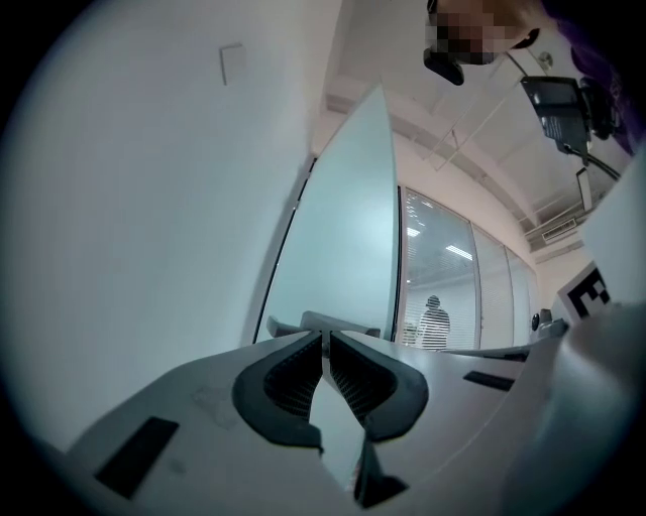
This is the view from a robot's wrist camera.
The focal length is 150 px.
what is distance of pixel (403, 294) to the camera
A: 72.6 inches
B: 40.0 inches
B: 40.0 inches
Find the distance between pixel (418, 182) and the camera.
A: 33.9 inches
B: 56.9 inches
B: 56.9 inches
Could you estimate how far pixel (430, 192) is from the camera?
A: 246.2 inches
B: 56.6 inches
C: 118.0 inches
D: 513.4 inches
B: 56.6 inches
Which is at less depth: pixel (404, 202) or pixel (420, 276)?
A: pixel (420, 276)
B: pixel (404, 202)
A: pixel (420, 276)
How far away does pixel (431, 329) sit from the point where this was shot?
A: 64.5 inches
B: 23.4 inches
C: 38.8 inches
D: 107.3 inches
C: 38.8 inches
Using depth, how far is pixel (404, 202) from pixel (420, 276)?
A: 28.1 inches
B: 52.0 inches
A: 28.1 inches
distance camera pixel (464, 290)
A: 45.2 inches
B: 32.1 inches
A: 45.2 inches
